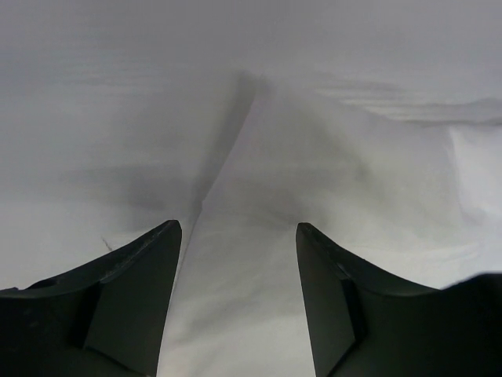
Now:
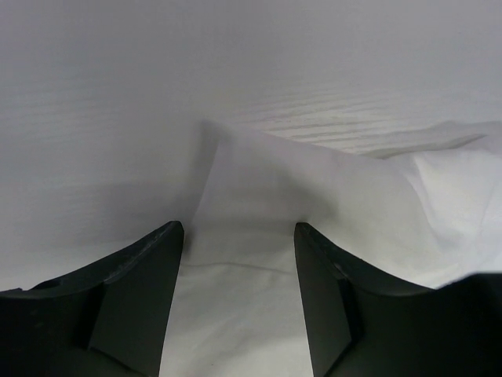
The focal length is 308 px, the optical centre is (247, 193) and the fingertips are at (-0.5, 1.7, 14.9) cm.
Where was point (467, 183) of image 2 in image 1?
out of view
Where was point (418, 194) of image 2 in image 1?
[452, 167]
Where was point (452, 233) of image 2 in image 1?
[476, 212]
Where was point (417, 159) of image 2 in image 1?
[454, 133]
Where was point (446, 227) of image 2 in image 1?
[472, 205]
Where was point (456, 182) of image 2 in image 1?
[490, 161]
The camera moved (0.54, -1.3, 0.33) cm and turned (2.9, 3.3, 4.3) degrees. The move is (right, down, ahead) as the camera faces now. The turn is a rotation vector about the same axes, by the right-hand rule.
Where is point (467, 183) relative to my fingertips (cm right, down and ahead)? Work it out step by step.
Match in image 1: out of view, so can't triangulate
Depth by eye: about 18.3 cm
Right of the camera: about 13.3 cm
Down from the camera: about -0.6 cm
Offset = (right, down, depth) - fingertips = (13.3, -0.6, 18.3) - (-0.5, 1.7, 14.9) = (13.8, -2.3, 3.4) cm
Between the fingers? no
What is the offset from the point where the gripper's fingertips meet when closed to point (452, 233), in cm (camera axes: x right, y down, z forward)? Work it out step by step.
Match in image 1: (476, 212)
Lens distortion: small
Corrected for the turn = (476, 212) rotated by (-2.9, -3.3, -4.3) degrees = (451, 211)
Disparity in y = 211 - 233 = -22 px
Pixels from centre = 211 - 193 = 18 px
Depth = (focal length * move down - pixels from centre * move ahead) / disparity = (308 * (-1.3) - 18 * 0.33) / (-22) = (-400.4 - 5.94) / (-22) = -406.34 / (-22) = 18.5 cm
Right of the camera: about 12.5 cm
Down from the camera: about 2.4 cm
Offset = (right, down, depth) - fingertips = (12.5, 2.4, 18.5) - (-0.5, 1.7, 14.9) = (13.0, 0.7, 3.6) cm
Between the fingers? no
